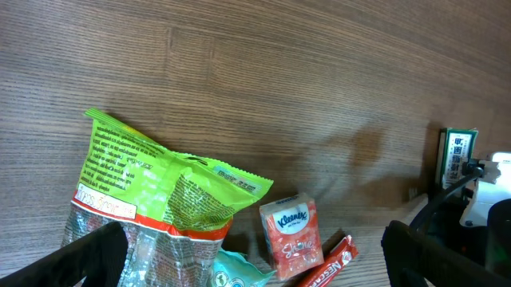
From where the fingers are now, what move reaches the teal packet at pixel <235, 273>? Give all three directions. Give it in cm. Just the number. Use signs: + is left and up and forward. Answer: [1.8, -13.4, 8.6]
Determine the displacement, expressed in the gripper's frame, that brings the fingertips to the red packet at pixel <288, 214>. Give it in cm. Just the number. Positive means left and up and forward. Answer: [-3.1, -9.4, 11.8]
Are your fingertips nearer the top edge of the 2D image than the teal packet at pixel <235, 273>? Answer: yes
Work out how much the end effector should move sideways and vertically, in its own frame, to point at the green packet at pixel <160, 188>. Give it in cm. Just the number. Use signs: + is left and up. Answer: [6.7, -3.7]
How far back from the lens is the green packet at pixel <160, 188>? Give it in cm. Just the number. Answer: 18.3
